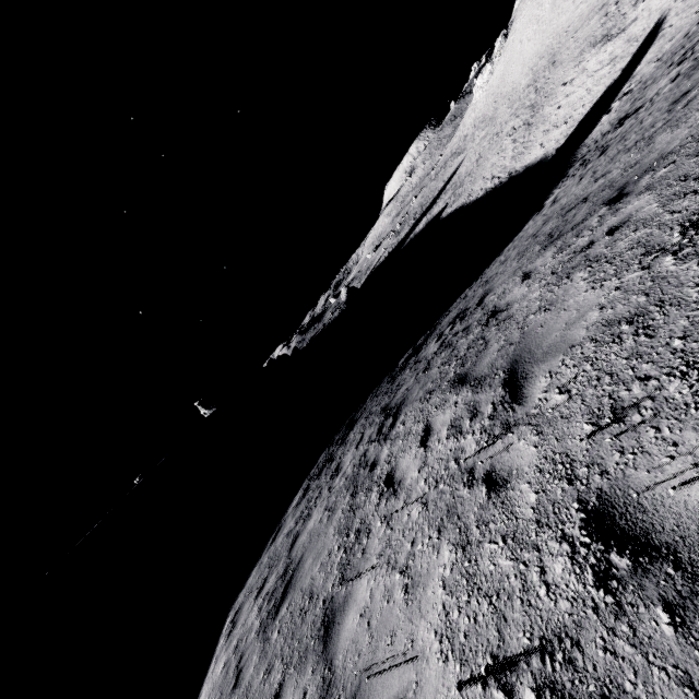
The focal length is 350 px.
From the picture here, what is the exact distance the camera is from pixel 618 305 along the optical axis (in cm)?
356

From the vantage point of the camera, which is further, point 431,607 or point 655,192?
point 655,192

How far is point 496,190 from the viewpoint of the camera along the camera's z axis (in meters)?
36.3

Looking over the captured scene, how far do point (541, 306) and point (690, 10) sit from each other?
81.5ft

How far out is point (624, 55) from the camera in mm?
24547

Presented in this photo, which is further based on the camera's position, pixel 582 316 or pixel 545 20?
pixel 545 20

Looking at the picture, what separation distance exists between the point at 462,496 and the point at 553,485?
1191 mm

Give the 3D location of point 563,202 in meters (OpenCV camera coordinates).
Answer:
(7.03, -4.84, 11.51)

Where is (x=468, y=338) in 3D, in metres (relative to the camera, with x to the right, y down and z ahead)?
(2.68, -0.26, 7.91)

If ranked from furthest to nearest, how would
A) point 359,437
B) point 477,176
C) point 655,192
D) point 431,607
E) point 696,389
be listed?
point 477,176, point 359,437, point 655,192, point 431,607, point 696,389

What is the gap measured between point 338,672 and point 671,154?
26.8 ft

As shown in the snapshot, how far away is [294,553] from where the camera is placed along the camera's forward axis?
7.79 metres

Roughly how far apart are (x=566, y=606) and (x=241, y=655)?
21.8ft

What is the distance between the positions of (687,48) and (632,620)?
1989 centimetres

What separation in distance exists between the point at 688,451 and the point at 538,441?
3.97ft

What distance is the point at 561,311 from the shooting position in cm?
462

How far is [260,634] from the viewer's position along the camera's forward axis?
6.31 metres

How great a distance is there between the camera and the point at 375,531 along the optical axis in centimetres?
522

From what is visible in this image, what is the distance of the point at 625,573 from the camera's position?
6.55ft

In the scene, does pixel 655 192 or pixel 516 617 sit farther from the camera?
pixel 655 192

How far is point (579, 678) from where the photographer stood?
73.7 inches

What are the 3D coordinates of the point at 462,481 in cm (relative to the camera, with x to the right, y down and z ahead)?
(129, 150, 398)

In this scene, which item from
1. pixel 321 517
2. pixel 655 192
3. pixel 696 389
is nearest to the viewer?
pixel 696 389
